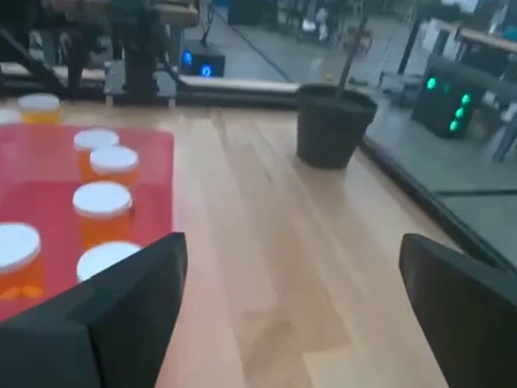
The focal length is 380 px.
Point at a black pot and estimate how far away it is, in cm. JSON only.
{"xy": [334, 119], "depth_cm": 50.9}
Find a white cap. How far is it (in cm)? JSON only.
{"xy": [0, 248], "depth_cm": 24.3}
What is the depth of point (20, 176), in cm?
40.9
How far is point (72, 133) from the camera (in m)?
0.398
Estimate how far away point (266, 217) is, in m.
0.441
